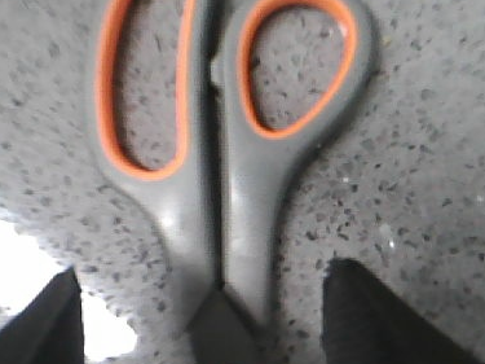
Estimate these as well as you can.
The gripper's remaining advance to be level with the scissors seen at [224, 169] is 53 mm.
